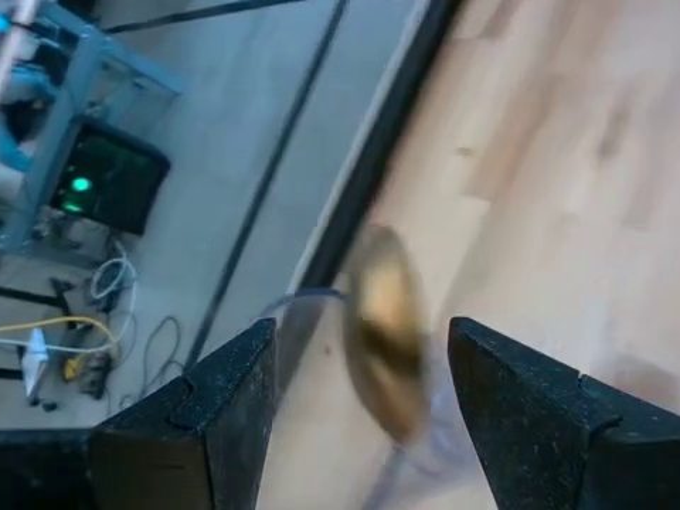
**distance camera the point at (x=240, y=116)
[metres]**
2.227

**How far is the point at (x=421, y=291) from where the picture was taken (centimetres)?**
32.9

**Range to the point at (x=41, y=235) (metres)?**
2.574

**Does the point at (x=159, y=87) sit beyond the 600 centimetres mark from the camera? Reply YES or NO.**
NO.

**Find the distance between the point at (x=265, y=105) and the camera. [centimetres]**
211.0

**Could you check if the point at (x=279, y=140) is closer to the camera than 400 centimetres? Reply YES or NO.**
YES.

